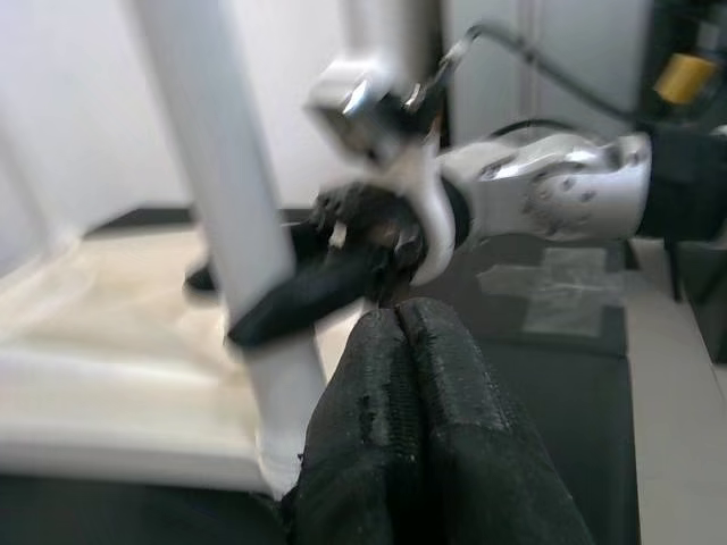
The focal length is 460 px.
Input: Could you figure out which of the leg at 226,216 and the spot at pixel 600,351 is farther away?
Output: spot at pixel 600,351
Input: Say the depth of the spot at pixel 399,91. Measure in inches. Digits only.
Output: 8.7
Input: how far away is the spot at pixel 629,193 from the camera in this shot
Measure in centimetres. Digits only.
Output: 25.8
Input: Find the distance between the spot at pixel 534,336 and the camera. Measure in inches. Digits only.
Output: 16.5
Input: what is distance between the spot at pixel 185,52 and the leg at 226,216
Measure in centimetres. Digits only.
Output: 7.3
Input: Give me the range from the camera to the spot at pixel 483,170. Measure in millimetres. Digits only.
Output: 273
